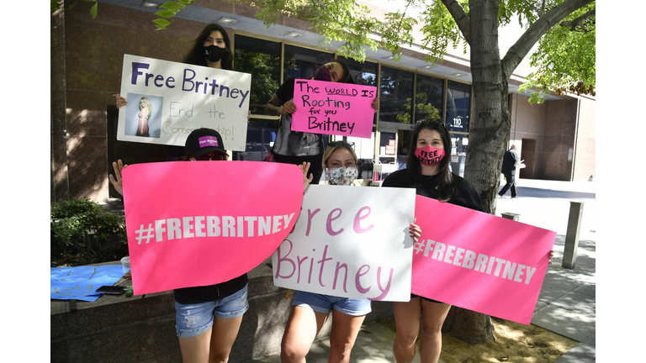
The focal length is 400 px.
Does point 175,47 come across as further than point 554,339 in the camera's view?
Yes

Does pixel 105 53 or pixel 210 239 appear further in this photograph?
pixel 105 53

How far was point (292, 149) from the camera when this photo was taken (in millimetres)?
3545

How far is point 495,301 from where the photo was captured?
2553 millimetres

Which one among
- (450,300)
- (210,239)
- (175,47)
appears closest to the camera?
(210,239)

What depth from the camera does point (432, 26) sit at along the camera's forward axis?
631 cm

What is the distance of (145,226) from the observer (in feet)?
6.67

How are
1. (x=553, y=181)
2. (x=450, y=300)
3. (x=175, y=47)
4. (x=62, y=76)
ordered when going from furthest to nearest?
(x=553, y=181), (x=175, y=47), (x=62, y=76), (x=450, y=300)

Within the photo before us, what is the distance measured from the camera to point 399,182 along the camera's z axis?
110 inches

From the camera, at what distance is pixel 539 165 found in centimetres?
2458

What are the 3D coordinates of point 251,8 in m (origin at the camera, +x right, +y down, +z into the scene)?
(-1.77, -4.25, 9.94)

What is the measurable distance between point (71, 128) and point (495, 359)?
9.67 metres

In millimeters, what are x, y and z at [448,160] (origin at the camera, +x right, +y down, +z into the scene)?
(842, -144, 2705)

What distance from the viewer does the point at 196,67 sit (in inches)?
124

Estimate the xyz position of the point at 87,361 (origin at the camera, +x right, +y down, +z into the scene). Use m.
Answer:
(-1.46, 1.12, 2.51)

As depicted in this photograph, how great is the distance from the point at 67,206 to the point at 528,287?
4276 millimetres

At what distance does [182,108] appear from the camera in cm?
319

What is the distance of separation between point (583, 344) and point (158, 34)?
10450mm

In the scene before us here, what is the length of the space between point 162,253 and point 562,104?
2746 centimetres

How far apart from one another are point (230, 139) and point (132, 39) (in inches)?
315

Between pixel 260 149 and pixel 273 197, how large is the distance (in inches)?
415

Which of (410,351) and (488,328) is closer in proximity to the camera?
(410,351)

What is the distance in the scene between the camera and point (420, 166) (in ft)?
9.12
